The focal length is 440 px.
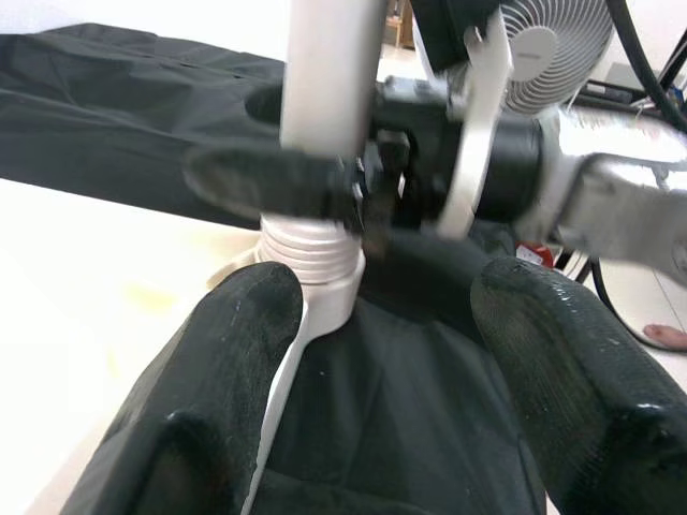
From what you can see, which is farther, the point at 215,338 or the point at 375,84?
the point at 375,84

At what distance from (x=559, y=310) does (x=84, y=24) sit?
2.653ft

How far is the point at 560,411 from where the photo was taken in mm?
65

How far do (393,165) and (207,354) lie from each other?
111 mm

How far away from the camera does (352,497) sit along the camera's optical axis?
173 mm

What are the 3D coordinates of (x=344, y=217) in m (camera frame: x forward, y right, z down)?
(0.158, 0.000, -0.015)

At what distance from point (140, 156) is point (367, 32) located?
0.29 m

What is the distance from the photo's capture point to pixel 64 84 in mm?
506

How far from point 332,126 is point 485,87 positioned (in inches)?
2.15

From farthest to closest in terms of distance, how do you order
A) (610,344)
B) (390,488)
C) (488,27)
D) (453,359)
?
1. (453,359)
2. (390,488)
3. (488,27)
4. (610,344)

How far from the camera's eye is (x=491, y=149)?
0.502 ft

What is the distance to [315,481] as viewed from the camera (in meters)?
0.18

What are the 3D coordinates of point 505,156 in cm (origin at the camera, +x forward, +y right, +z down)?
(15.5, 5.8, -3.7)

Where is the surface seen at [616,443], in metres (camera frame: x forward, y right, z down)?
(0.056, 0.036, 0.025)

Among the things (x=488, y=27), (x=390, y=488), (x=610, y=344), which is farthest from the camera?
(x=390, y=488)

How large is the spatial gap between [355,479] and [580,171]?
15.1 cm

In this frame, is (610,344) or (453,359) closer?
(610,344)

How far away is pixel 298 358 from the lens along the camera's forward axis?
0.732 ft

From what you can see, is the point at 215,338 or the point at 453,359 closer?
the point at 215,338

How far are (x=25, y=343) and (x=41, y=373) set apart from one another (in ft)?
0.07

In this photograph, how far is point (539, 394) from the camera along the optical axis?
0.233ft

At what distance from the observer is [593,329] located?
65 millimetres

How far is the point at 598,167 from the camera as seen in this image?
152 millimetres
